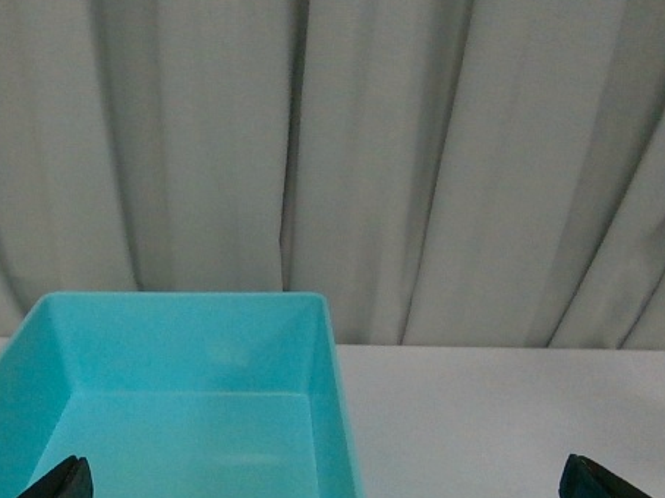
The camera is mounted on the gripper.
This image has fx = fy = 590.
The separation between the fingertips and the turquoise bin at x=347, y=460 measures 22cm.
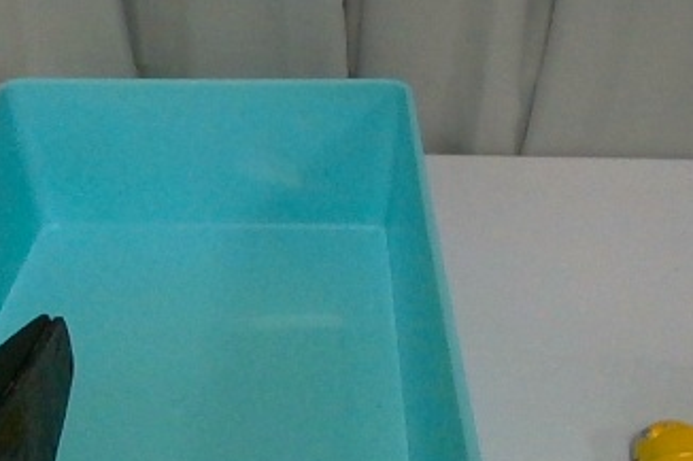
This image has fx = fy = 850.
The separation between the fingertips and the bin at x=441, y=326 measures 22cm.
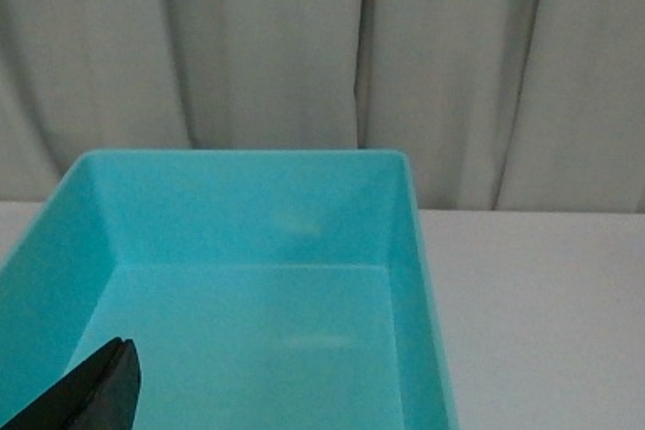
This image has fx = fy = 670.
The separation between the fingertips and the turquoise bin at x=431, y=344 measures 22cm.
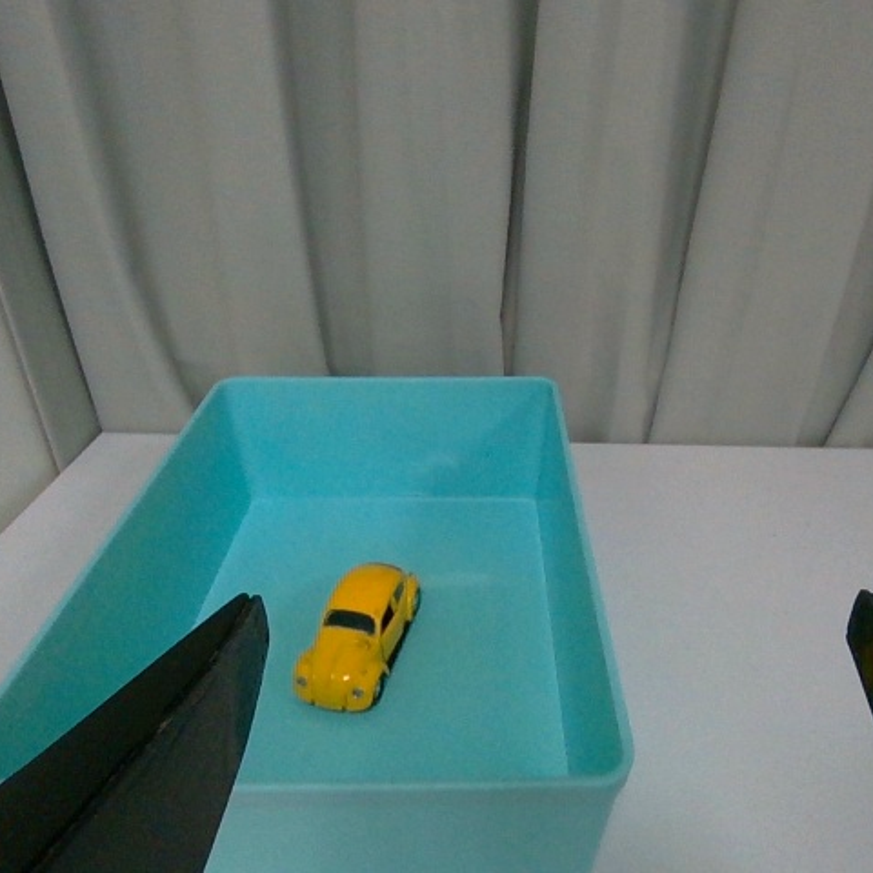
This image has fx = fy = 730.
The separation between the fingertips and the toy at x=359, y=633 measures 29cm.
